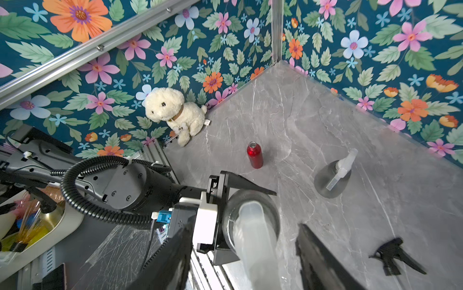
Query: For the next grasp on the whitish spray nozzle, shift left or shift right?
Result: right
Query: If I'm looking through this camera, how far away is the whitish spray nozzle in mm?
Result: 363 millimeters
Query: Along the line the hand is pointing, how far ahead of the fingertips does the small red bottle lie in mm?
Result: 382 millimeters
